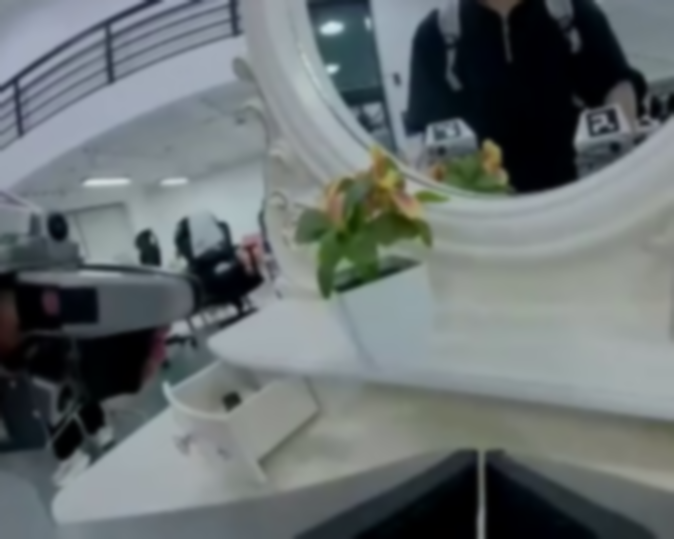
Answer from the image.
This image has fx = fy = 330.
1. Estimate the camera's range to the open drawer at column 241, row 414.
30.6 cm
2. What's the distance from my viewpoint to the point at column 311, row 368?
29.7 cm
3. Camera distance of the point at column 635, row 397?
11.9 cm
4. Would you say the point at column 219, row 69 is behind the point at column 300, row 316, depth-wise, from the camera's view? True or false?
true
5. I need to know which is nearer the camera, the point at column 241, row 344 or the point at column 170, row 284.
the point at column 170, row 284
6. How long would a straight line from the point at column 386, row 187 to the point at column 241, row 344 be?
26.6 cm
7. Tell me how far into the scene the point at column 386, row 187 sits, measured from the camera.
22.8 cm
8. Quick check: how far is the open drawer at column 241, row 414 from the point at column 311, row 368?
8.1 cm
